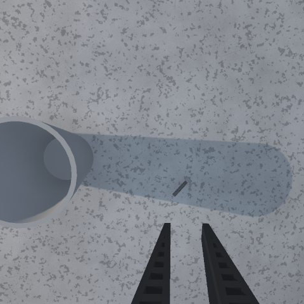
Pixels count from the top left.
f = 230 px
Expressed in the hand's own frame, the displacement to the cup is 12.6 cm left, 2.6 cm up and 3.6 cm forward.
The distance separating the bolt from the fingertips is 6.7 cm.
